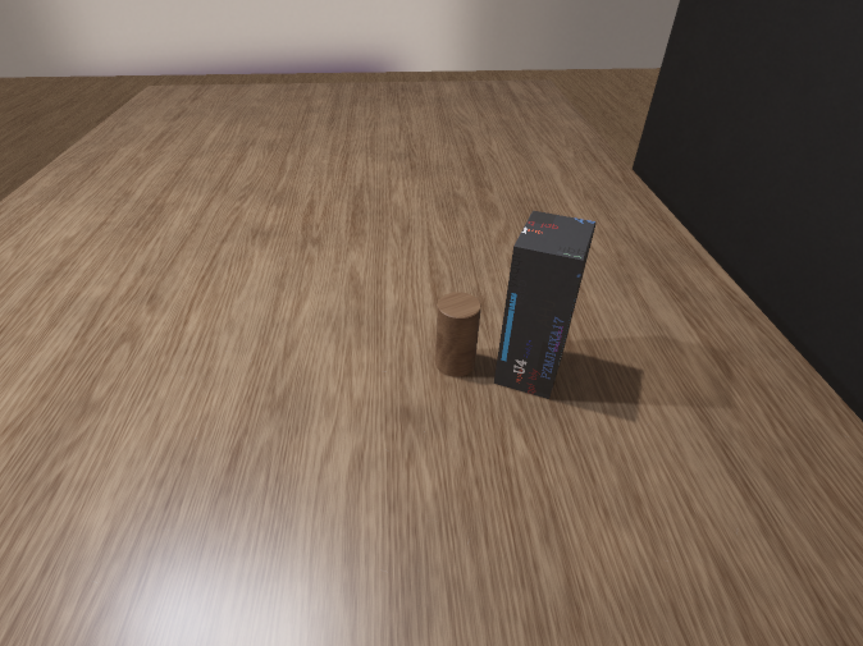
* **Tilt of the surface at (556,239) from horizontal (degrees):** 0 degrees
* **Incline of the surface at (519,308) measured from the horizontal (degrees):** 90 degrees
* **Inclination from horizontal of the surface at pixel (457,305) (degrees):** 0 degrees
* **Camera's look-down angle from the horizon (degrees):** 39 degrees
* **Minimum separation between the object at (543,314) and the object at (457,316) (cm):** 1.9 cm
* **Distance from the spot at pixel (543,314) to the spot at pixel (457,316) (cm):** 5.9 cm
